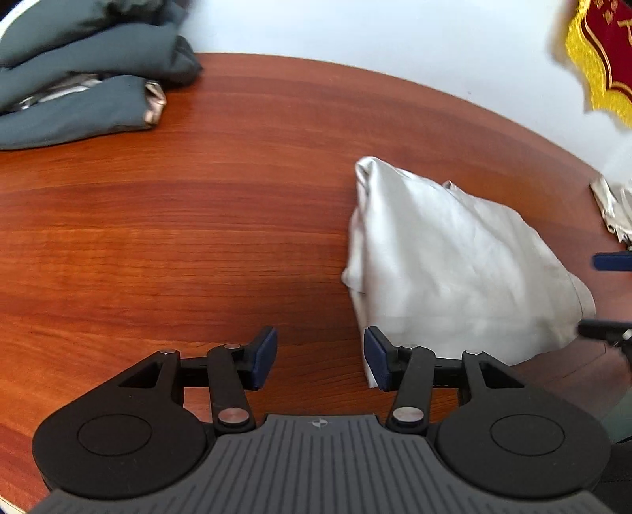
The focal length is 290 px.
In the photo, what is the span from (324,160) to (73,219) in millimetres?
277

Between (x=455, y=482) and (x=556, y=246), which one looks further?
(x=556, y=246)

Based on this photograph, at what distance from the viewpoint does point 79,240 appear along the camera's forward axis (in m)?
0.206

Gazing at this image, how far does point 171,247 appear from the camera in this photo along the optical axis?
0.742 feet

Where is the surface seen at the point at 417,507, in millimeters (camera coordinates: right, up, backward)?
(16, -41, -35)

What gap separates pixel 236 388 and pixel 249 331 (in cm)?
13.9

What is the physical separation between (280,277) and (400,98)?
1.305 feet

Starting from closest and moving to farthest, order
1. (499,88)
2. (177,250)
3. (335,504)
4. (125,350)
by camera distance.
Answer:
(335,504)
(125,350)
(177,250)
(499,88)

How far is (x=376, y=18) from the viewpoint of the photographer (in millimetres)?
405

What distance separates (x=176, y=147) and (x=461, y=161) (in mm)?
381

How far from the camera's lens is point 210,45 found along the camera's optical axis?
1.372 feet

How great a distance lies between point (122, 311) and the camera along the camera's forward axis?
0.191m

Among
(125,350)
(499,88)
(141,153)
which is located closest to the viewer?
(125,350)

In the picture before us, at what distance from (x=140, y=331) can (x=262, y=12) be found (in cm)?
52.8

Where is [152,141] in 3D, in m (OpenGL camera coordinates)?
(-0.196, 0.138, -0.281)

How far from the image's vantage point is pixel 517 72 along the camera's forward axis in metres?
0.479

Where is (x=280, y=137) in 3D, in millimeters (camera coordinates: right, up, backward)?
(-48, 142, -320)

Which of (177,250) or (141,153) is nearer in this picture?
(177,250)

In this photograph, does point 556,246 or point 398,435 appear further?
point 556,246

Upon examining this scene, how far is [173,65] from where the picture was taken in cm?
28.3

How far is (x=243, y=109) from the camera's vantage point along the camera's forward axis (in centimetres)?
33.6

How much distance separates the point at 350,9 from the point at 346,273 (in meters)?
0.486

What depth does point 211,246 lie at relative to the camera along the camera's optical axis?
0.771 ft
